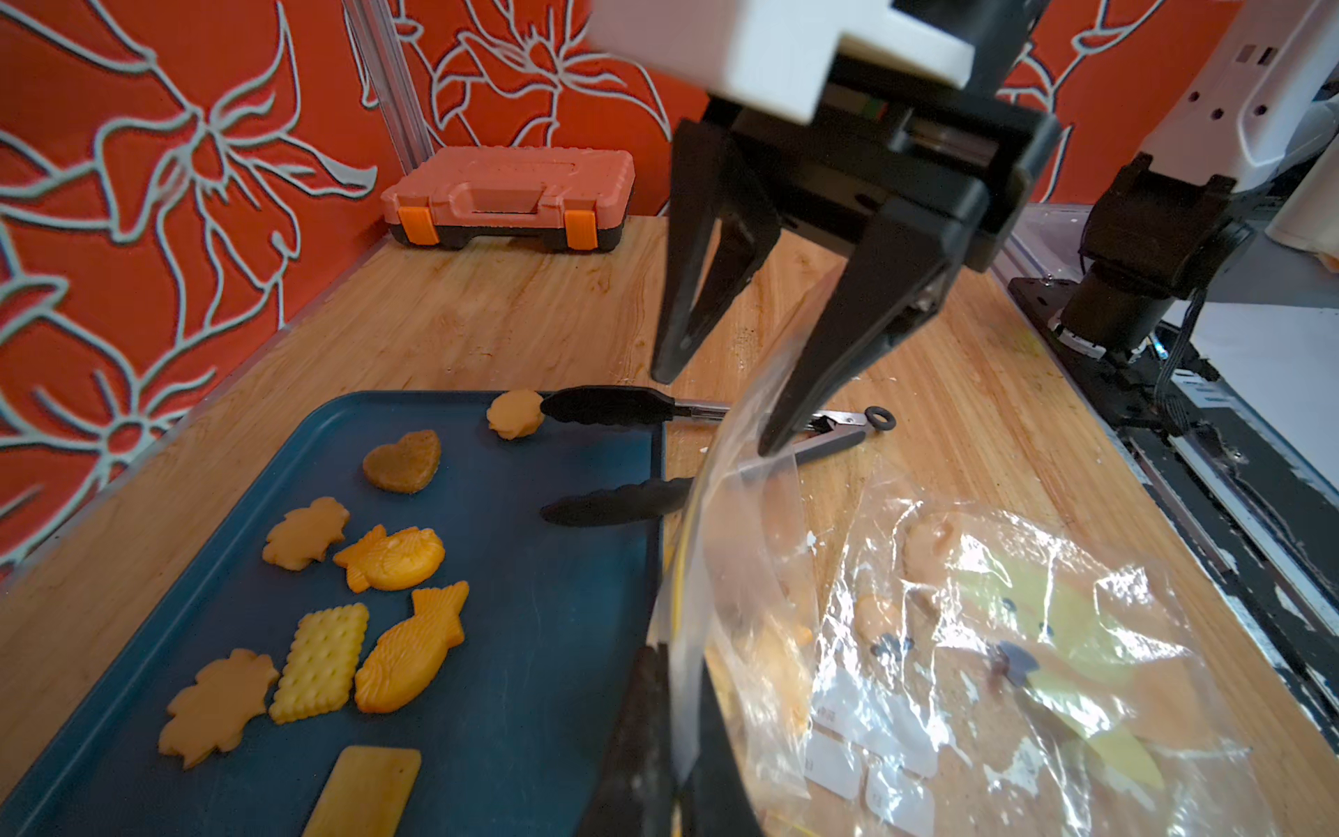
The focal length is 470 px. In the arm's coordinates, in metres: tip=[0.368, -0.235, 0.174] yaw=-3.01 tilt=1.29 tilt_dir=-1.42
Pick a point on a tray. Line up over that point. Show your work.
Tray: at (542, 652)
Spot straight below the gripper: (693, 813)
Gap right in the picture ~ -0.077 m
Gap up in the picture ~ 0.061 m
Picture right, in the arm's axes = (cos(yaw), sin(yaw)) = (cos(-3.01), sin(-3.01)) = (-0.991, -0.131)
Picture up, in the arm's axes = (-sin(yaw), cos(yaw)) = (0.131, -0.991)
Move = gap right * picture right + gap up * picture up = -0.077 * (-0.991, -0.131) + 0.061 * (0.131, -0.991) = (0.084, -0.050) m
Goal = tip + move = (0.368, -0.235) + (0.084, -0.050) = (0.452, -0.285) m
Length of the move = sqrt(0.084**2 + (-0.050)**2) = 0.098 m
Lined up already (within 0.02 m)? 0.098 >= 0.02, so no
